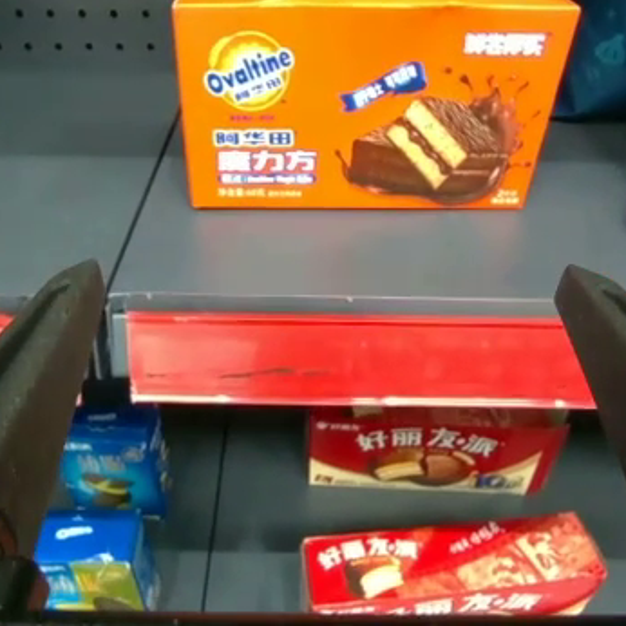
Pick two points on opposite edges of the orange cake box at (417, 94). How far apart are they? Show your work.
Real span ~ 17.8 cm
Edges: (181, 94), (554, 94)
Span in the image = 554 - 181 = 373 px
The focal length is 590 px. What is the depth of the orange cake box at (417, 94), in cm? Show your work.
Distance = focal length * real span / span in the image = 590 * 17.8 / 373 = 28.2 cm
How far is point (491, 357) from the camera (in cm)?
25.9
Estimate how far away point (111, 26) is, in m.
0.451
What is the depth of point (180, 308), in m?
0.263
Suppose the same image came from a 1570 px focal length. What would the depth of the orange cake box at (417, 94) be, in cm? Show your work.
Distance = focal length * real span / span in the image = 1570 * 17.8 / 373 = 74.9 cm
